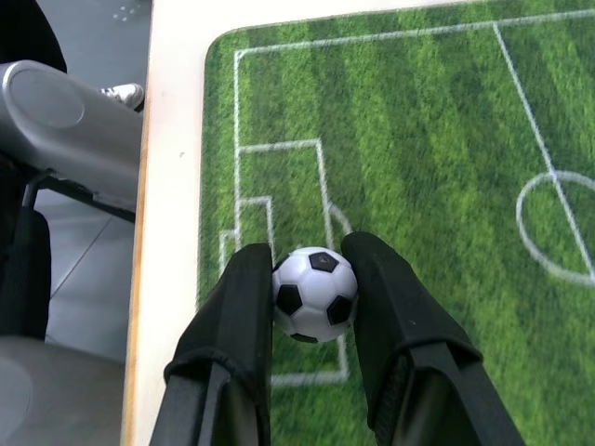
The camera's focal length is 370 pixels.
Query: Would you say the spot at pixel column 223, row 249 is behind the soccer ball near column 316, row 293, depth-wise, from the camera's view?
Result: Yes
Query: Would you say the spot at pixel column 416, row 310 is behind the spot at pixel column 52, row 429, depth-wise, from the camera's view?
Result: No
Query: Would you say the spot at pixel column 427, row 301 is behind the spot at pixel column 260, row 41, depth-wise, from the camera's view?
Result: No
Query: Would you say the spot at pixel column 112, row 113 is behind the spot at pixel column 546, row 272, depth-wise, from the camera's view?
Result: Yes
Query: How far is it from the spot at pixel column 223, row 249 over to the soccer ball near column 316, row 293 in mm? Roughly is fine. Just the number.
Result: 55
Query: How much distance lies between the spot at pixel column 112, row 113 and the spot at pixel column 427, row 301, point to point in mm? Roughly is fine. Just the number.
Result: 347
